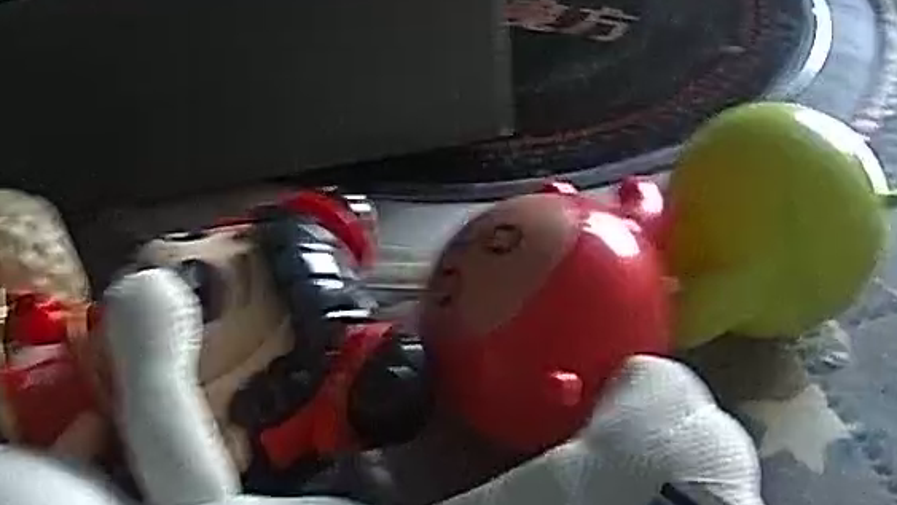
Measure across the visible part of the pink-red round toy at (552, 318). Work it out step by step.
Physical span ≈ 4.5 cm
Edge pixels: (421, 328), (669, 310)
Span in pixels = √((669 - 421)² + (328 - 310)²) = 249 px
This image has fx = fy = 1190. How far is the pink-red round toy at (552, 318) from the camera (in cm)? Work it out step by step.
Distance from the camera = focal length × physical span / span in pixels = 1190 × 4.5 / 249 = 21.5 cm
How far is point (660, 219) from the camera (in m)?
0.23
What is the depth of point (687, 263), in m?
0.23
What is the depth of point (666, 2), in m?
0.40
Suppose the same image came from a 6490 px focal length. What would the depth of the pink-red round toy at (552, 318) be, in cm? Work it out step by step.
Distance from the camera = focal length × physical span / span in pixels = 6490 × 4.5 / 249 = 117.3 cm
